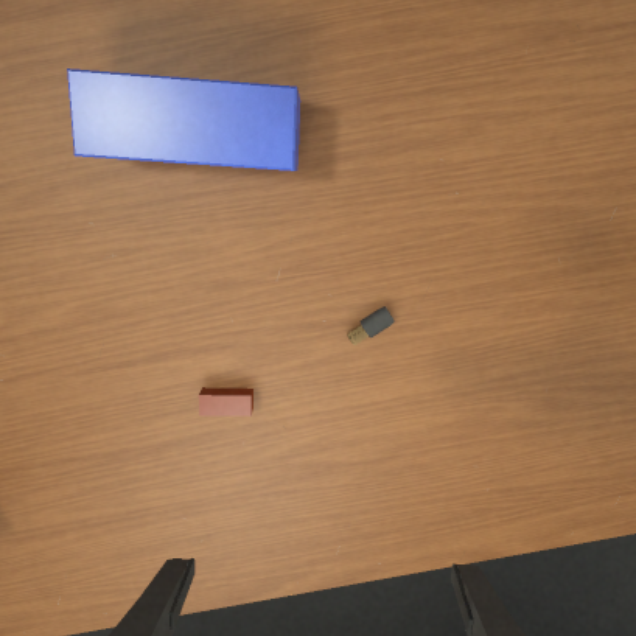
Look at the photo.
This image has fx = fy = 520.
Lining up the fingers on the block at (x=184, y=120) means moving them 0.090 m to the left and 0.138 m up.
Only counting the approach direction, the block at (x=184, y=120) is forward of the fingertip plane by 0.229 m.
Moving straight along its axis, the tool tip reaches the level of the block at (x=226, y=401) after 0.291 m.
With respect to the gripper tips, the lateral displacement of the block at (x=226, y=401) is 0.090 m to the left.
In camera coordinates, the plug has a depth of 0.425 m.
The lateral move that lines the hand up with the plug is 0.032 m to the right.
